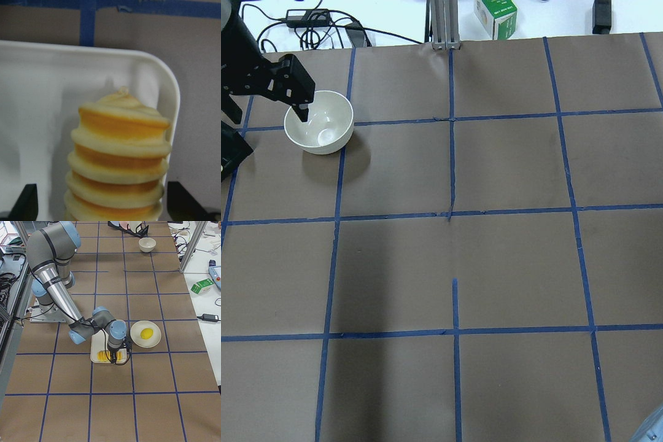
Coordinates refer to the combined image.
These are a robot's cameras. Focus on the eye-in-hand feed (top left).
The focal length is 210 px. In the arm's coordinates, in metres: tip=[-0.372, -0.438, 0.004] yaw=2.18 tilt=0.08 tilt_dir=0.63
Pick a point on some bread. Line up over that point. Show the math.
Bread: pixel (121, 156)
Going straight down, the gripper lands at: (100, 187)
Error right in the image ≈ 0.009 m
Error up in the image ≈ 0.040 m
Image right, in the arm's axes = (cos(yaw), sin(yaw)) = (cos(2.18), sin(2.18)) = (-0.572, 0.820)
Image up, in the arm's axes = (-sin(yaw), cos(yaw)) = (-0.820, -0.572)
Move = error right × image right + error up × image up = 0.009 × (-0.572, 0.820) + 0.040 × (-0.820, -0.572) = (-0.038, -0.015) m
New position = tip + move = (-0.372, -0.438) + (-0.038, -0.015) = (-0.410, -0.453) m
Distance to move = √((-0.038)² + (-0.015)²) = 0.041 m
Lined up already (within 0.02 m)? 0.041 ≥ 0.02, so no
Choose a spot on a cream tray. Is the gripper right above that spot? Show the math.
Cream tray: pixel (6, 115)
Going straight down, the gripper lands at: (100, 187)
Error right in the image ≈ -0.067 m
Error up in the image ≈ 0.056 m
Image right, in the arm's axes = (cos(yaw), sin(yaw)) = (cos(2.18), sin(2.18)) = (-0.572, 0.820)
Image up, in the arm's axes = (-sin(yaw), cos(yaw)) = (-0.820, -0.572)
Move = error right × image right + error up × image up = -0.067 × (-0.572, 0.820) + 0.056 × (-0.820, -0.572) = (-0.008, -0.087) m
New position = tip + move = (-0.372, -0.438) + (-0.008, -0.087) = (-0.380, -0.525) m
Distance to move = √((-0.008)² + (-0.087)²) = 0.087 m
Lined up (within 0.02 m)? 0.087 ≥ 0.02, so no
